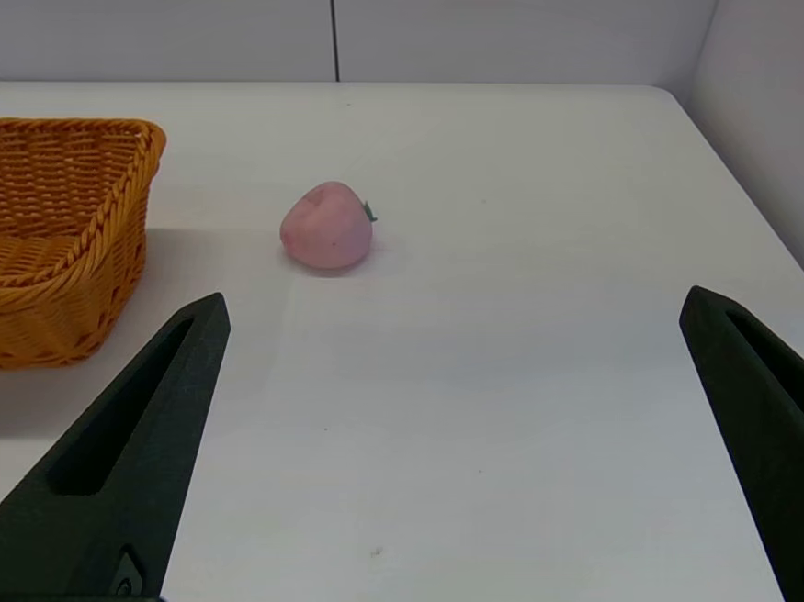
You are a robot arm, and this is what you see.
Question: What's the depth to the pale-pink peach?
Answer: Roughly 40.6 cm from the viewpoint.

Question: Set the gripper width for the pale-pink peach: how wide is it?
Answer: 6.2 cm or so.

